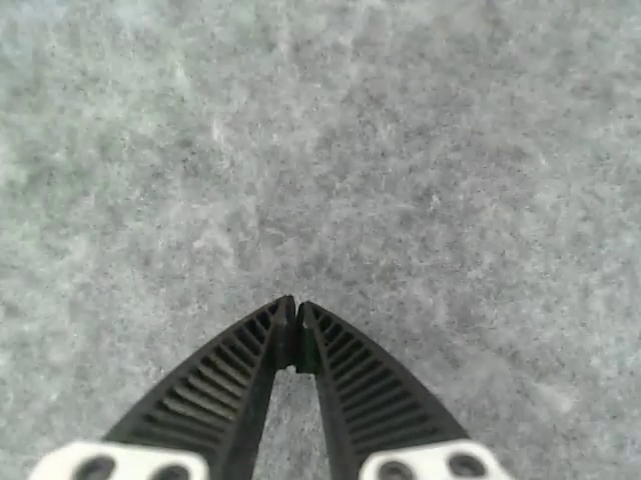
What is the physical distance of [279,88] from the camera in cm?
14.8

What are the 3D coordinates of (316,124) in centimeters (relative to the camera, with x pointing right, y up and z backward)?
(0.0, 3.6, -14.7)

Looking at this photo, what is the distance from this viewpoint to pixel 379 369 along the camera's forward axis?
9.9 cm

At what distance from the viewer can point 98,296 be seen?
5.54 inches

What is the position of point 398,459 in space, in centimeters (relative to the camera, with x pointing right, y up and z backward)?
(1.3, -3.6, -7.2)

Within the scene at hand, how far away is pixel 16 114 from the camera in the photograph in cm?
14.7

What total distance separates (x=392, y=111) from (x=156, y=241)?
3.37 inches

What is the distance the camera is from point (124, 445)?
0.250 ft

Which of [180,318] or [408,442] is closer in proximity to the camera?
[408,442]

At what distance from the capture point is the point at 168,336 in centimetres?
13.9

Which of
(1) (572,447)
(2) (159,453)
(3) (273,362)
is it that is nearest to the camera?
(2) (159,453)

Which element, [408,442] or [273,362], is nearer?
[408,442]

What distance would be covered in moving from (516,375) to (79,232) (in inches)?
5.59

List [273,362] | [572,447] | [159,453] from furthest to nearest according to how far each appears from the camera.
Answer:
[572,447] > [273,362] > [159,453]

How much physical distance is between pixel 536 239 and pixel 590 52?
6.5cm

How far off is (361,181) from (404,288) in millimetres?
37

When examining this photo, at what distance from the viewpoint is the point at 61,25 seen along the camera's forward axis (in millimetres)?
150

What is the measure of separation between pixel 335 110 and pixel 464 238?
58 mm

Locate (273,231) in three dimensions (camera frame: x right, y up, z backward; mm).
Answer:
(-13, 1, -143)

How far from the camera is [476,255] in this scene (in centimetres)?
14.4

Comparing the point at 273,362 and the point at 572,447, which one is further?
the point at 572,447

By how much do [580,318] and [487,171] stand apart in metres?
0.054

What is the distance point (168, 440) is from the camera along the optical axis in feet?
0.259
